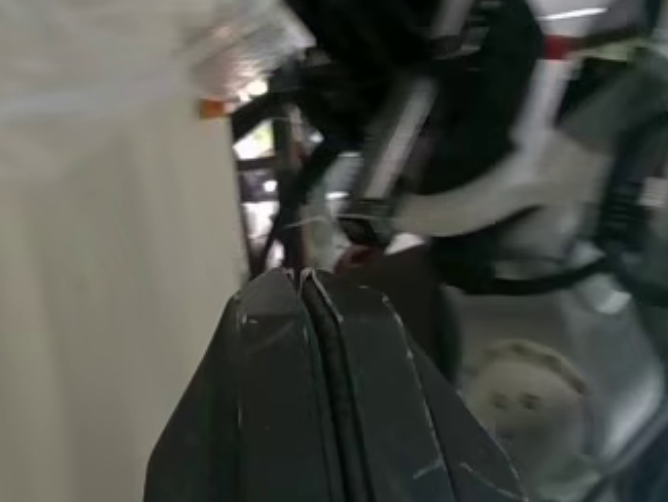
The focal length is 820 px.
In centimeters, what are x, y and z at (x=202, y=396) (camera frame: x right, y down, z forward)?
(-1.2, 1.3, 7.1)

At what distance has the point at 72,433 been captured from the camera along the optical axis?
8.40 inches

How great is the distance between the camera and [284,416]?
67 millimetres

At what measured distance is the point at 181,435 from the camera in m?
0.066

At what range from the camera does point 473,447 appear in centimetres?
6.9

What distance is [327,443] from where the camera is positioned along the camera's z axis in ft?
0.214

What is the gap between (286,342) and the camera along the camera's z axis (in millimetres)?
75

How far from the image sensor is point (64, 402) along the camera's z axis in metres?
0.209

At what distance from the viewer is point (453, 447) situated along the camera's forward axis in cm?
6.8

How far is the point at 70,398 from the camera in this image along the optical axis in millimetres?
213

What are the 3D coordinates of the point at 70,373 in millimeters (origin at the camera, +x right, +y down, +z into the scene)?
(-72, 34, 215)
